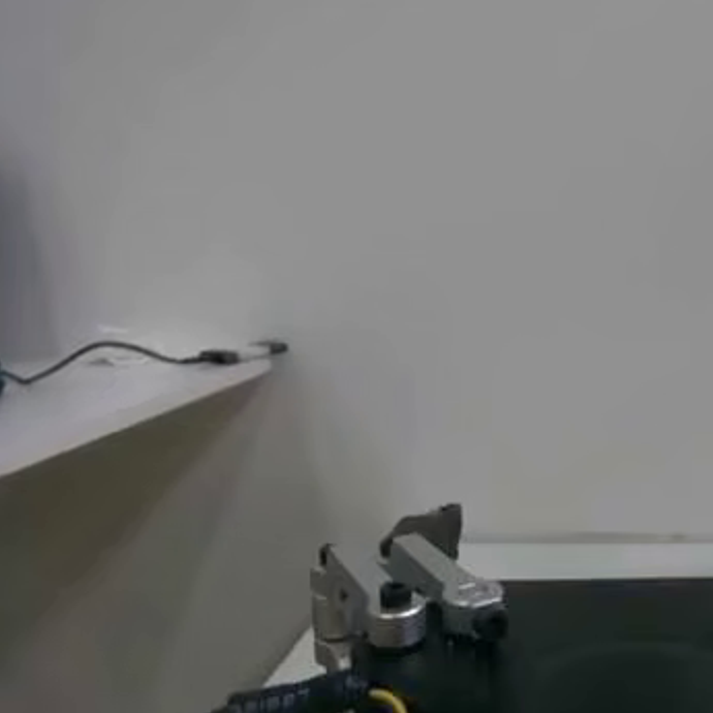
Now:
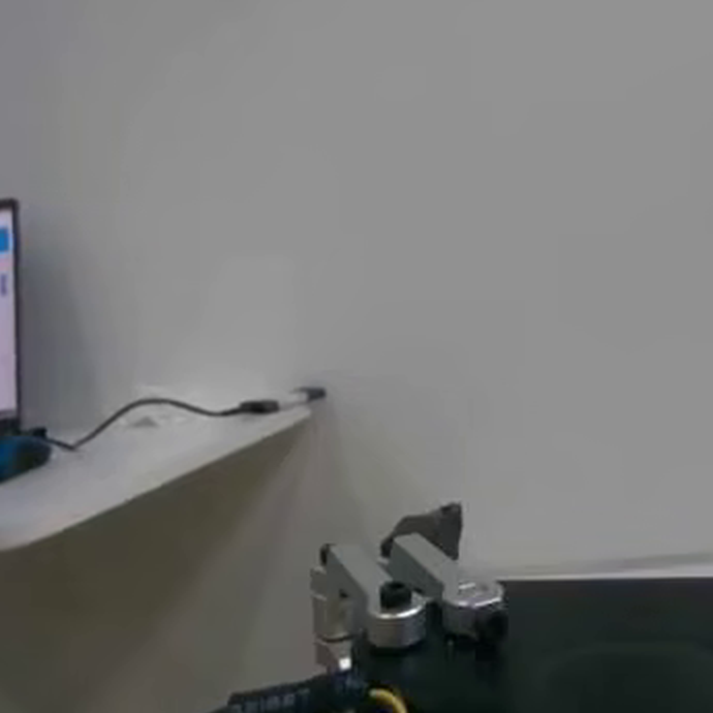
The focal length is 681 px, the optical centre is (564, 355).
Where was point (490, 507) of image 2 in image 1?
[442, 474]
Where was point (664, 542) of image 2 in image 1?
[606, 522]
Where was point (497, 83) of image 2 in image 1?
[485, 59]
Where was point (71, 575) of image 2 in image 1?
[16, 505]
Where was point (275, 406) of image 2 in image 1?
[235, 357]
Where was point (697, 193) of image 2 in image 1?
[671, 190]
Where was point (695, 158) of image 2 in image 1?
[672, 155]
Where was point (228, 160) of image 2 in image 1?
[205, 105]
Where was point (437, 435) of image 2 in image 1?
[395, 400]
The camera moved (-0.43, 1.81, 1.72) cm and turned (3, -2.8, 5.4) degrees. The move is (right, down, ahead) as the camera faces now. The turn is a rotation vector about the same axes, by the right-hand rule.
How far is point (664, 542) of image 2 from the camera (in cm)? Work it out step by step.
Match in image 1: (606, 522)
Lens distortion: small
Without the rotation = (606, 522) rotated by (-3, 2.8, -5.4) degrees = (658, 555)
Shift in y = 555 - 542 = 13 px
Pixels from centre = 555 - 355 = 200 px
Depth = (focal length * move down - pixels from centre * move ahead) / shift = (681 * 1.81 - 200 * 1.72) / 13 = (1232.61 - 344) / 13 = 888.61 / 13 = 68.4 cm
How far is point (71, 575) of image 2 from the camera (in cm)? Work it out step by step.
Match in image 1: (16, 505)
Lens distortion: too large to triangulate
Estimated depth ≈ 79.7 cm
